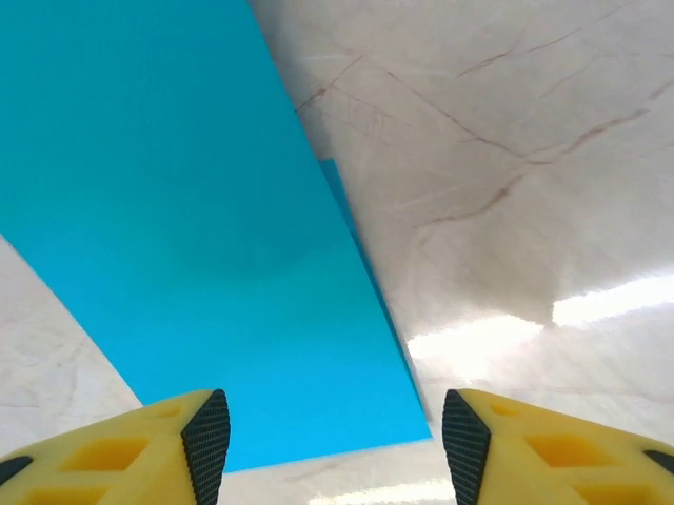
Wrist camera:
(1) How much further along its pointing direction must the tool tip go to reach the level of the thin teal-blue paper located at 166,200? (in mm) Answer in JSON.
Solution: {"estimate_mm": 49}
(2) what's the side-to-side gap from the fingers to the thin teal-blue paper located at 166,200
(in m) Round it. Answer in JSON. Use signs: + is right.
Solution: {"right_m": -0.05}
